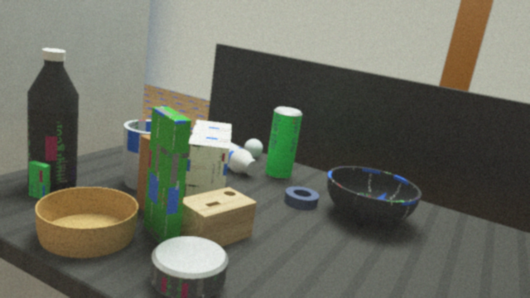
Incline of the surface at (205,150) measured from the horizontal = 89 deg
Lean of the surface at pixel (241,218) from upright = 0 deg
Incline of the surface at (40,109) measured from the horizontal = 90 deg
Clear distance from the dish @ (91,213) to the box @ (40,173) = 60 mm
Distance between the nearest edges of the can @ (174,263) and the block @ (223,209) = 18 mm
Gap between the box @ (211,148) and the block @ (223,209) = 34 mm
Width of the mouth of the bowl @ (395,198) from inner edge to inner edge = 144 mm
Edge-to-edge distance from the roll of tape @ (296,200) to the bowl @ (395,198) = 18 mm
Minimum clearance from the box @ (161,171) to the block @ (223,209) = 6 mm
